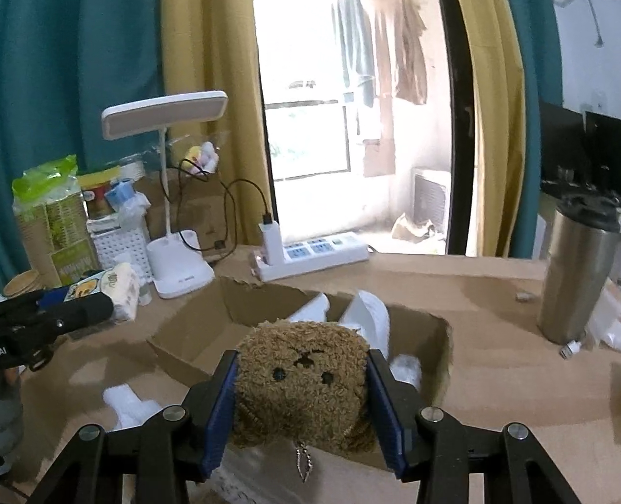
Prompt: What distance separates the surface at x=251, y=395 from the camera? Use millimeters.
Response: 93 mm

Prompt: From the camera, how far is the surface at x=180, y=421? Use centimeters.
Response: 6.7 cm

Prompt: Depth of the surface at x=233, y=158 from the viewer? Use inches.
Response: 23.9 in

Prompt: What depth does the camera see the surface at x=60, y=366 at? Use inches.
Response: 11.4 in

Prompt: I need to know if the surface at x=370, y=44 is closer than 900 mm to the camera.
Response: no

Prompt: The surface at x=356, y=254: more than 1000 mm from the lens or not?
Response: no

